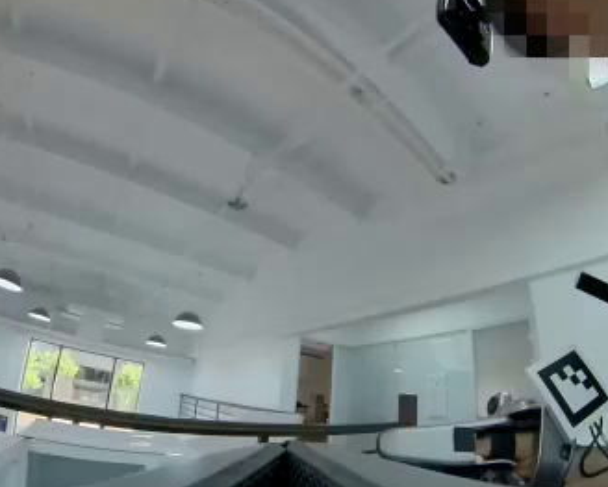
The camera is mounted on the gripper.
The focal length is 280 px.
(1) is the camera less than 1.2 metres away from the spot at 73,465
Solution: Yes
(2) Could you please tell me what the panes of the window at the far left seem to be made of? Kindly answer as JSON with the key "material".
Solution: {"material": "glass"}
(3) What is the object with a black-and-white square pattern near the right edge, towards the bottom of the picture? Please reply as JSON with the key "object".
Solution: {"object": "fiducial marker"}
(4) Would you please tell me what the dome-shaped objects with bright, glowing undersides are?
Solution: Pendant lamps
